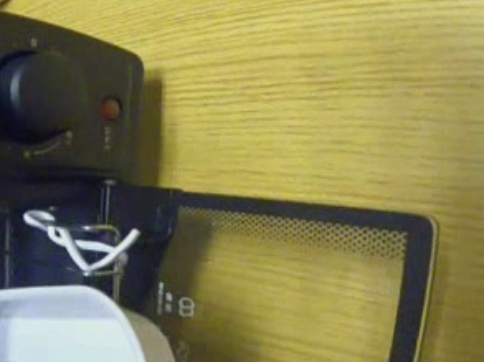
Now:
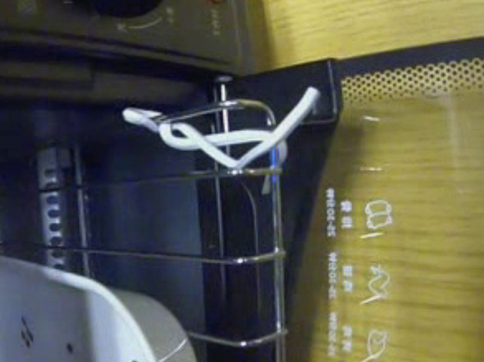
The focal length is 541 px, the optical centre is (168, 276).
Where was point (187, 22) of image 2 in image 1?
[83, 141]
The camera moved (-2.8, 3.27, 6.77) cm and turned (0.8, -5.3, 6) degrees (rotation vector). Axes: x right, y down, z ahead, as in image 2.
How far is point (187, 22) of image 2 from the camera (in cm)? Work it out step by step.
Same point in image 1: (83, 141)
Lens distortion: too large to triangulate
Depth by eye ≈ 13.6 cm
